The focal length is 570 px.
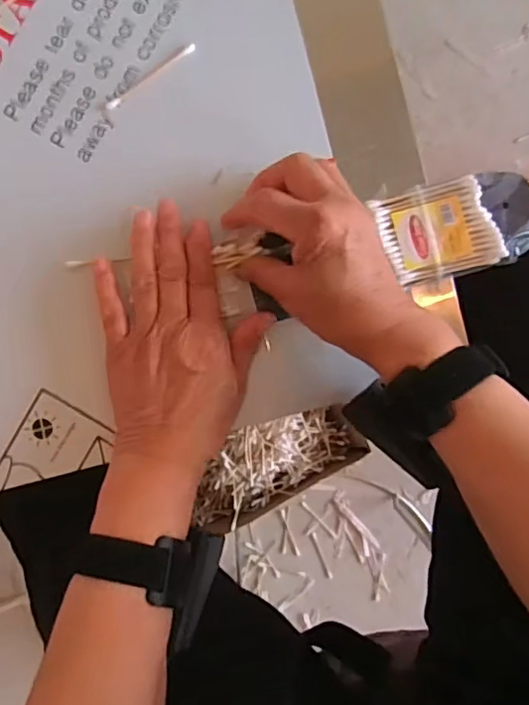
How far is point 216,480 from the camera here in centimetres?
79.6

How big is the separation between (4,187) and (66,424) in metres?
0.17

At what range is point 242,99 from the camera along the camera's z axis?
1.243ft

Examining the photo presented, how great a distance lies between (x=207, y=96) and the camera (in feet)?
1.24

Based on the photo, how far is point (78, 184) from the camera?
0.38 m

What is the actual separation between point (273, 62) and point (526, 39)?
26.25 inches

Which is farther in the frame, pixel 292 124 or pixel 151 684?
pixel 292 124

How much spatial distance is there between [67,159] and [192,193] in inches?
3.49

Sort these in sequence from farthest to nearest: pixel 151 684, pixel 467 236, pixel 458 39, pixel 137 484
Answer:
pixel 458 39
pixel 467 236
pixel 137 484
pixel 151 684

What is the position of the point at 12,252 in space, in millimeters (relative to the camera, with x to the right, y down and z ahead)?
(-173, -68, 379)

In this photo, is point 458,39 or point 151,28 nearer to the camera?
point 151,28

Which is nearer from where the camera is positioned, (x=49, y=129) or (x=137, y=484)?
(x=137, y=484)

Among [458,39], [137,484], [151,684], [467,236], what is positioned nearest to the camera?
[151,684]

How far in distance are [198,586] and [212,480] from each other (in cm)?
45.7

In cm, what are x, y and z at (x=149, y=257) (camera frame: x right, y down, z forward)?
(-7.3, -6.0, 35.4)

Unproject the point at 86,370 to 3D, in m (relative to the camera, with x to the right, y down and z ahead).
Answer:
(-0.122, 0.012, 0.386)

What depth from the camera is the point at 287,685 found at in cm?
41.4

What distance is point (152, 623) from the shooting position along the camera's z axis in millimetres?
301

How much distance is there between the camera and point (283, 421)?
760 mm

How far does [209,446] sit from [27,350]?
0.15 meters

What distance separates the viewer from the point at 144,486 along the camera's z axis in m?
0.33

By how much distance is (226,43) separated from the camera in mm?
375

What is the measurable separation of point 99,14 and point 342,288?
25.4 cm
